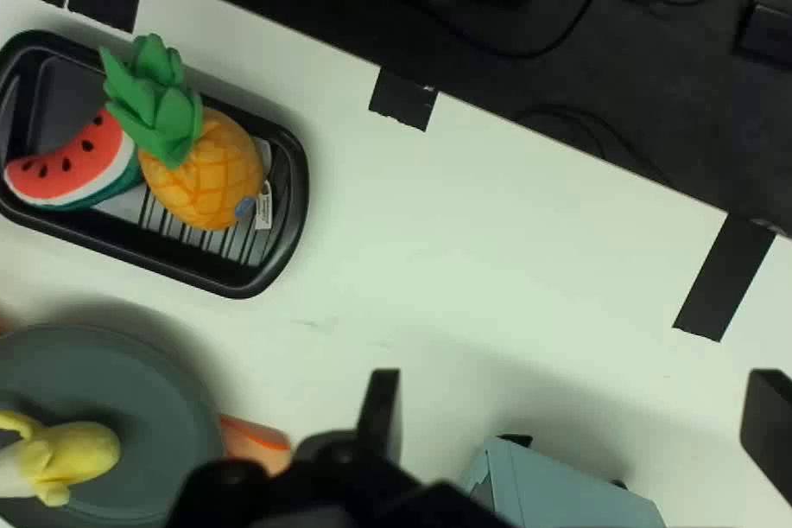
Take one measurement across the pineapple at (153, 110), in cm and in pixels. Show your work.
Physical size ≈ 14.0 cm
Opposite edges: (101, 49), (241, 212)
Size in pixels = √((241 − 101)² + (212 − 49)²) = 215 px
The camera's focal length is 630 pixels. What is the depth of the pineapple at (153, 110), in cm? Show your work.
Distance = focal length × physical size ÷ size in pixels = 630 × 14.0 ÷ 215 = 41.0 cm
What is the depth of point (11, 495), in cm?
57.2
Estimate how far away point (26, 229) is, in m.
0.545
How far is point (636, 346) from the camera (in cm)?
59.4
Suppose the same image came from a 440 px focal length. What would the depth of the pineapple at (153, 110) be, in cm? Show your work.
Distance = focal length × physical size ÷ size in pixels = 440 × 14.0 ÷ 215 = 28.7 cm
